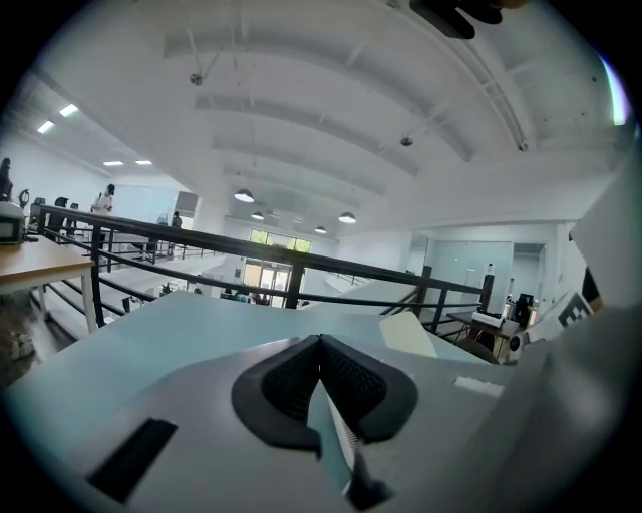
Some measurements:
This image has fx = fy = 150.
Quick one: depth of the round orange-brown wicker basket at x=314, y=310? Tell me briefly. The camera can't see the round orange-brown wicker basket from here.
